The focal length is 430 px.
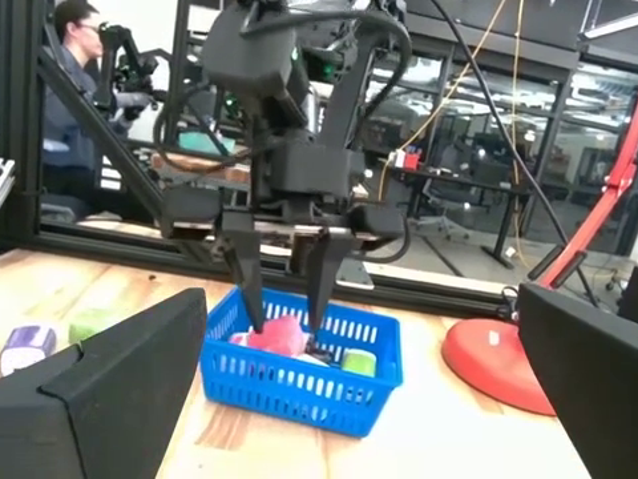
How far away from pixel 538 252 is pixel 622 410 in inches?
200.65

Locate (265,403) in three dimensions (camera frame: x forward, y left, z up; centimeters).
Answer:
(31.7, 3.9, -12.0)

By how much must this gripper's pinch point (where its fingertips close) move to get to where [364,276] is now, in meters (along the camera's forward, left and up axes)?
(0.486, -0.050, -0.032)

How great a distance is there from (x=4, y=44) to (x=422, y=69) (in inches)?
170.03

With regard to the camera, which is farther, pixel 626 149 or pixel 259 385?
pixel 626 149

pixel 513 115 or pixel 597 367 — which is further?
pixel 513 115

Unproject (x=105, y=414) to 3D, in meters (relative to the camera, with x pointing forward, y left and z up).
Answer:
(0.067, 0.033, -0.027)

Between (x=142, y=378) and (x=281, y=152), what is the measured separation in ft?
0.74

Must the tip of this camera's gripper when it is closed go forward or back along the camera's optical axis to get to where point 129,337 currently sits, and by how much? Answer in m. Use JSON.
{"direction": "back", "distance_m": 0.032}

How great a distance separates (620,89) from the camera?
14.122ft

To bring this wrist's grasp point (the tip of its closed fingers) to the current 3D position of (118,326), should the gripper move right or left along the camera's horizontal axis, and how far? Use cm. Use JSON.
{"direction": "left", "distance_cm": 5.2}

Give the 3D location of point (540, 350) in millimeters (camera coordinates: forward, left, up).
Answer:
(96, -50, -25)

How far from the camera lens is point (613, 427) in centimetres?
7.6

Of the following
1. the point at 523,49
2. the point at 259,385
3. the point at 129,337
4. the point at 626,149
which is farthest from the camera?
the point at 523,49

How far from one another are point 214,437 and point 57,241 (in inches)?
14.79

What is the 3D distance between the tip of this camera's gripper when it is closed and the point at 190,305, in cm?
4.4

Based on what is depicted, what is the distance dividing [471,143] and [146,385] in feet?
15.07

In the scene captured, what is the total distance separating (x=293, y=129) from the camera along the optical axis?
31.9cm

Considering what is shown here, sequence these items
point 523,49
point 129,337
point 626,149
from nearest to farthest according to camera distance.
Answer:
1. point 129,337
2. point 626,149
3. point 523,49

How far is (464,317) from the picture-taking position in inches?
22.45

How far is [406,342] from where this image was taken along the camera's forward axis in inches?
18.86

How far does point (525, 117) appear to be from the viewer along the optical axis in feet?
14.21

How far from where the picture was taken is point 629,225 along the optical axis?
438.0cm

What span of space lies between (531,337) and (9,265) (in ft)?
1.81

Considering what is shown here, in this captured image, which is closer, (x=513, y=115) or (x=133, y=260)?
(x=133, y=260)

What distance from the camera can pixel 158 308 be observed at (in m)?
0.09

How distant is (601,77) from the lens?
426.3 centimetres
